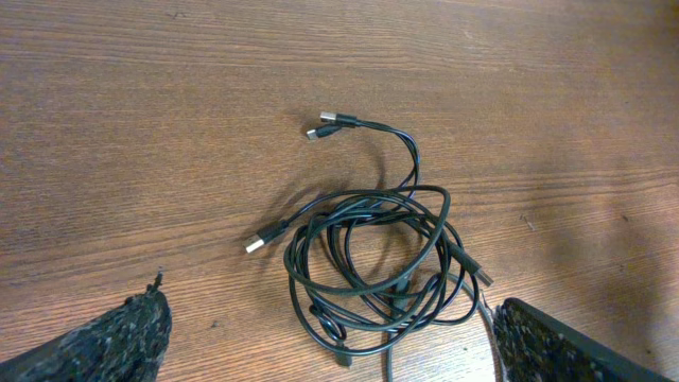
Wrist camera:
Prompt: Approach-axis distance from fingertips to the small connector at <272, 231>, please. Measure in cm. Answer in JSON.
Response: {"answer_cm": 14}

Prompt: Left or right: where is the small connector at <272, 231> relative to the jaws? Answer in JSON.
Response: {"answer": "left"}

